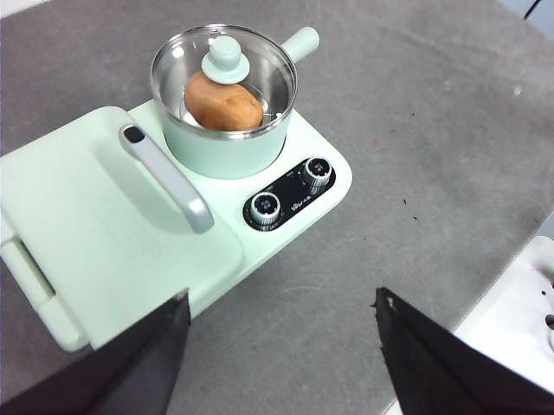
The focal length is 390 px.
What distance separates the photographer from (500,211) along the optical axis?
22.47 inches

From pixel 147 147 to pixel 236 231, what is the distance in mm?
130

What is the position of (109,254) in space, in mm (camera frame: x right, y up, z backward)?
(-168, -45, -382)

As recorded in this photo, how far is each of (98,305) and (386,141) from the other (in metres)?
0.45

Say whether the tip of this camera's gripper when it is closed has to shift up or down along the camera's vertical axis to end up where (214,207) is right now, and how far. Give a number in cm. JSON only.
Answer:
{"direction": "up", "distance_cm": 3.0}

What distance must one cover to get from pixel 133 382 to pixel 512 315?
53.0 cm

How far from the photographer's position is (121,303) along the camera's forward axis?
0.36m

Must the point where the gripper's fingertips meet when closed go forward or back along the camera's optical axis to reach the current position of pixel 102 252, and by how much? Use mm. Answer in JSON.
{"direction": "forward", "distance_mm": 259}

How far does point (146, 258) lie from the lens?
0.38 meters

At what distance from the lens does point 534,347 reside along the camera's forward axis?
48.1cm

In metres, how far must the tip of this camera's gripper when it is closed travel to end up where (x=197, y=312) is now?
0.30

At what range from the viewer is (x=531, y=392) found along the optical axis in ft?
0.23

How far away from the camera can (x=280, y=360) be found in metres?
0.44

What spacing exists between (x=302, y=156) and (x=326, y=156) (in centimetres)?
3.2

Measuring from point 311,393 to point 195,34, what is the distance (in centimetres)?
42.0

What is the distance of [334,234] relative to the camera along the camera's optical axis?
52.1 centimetres

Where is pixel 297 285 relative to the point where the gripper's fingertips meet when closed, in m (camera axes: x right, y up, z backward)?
(0.016, -0.067, -0.360)

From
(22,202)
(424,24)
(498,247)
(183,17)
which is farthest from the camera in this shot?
(424,24)

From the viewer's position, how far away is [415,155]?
1.964ft

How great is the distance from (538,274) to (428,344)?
1.777 ft

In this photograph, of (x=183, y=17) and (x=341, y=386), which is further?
(x=183, y=17)

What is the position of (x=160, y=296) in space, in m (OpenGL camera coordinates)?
(-0.115, -0.084, -0.370)

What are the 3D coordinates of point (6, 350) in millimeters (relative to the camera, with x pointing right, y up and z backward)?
(-292, -151, -413)

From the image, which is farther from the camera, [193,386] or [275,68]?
[275,68]

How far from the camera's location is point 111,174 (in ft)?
1.38

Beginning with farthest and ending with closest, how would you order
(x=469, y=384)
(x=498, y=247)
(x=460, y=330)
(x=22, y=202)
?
(x=498, y=247)
(x=460, y=330)
(x=22, y=202)
(x=469, y=384)

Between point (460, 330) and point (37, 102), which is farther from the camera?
point (37, 102)
